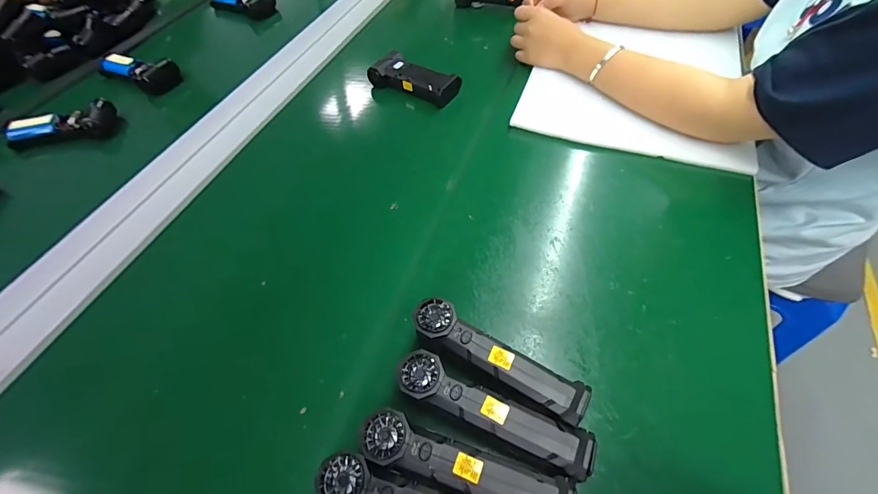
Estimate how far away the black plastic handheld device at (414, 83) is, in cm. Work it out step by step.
Opposite edges: (372, 65), (458, 92)
Actual size ≈ 15.4 cm
Size in the image = sqrt((458 - 372)^2 + (92 - 65)^2) = 90 px
Focal length ≈ 380 px
Distance from the camera = focal length * actual size / size in the image = 380 * 15.4 / 90 = 65.0 cm
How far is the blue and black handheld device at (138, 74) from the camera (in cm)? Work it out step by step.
Opposite edges: (99, 71), (183, 79)
Actual size ≈ 15.8 cm
Size in the image = sqrt((183 - 99)^2 + (79 - 71)^2) = 84 px
Distance from the camera = focal length * actual size / size in the image = 380 * 15.8 / 84 = 71.5 cm
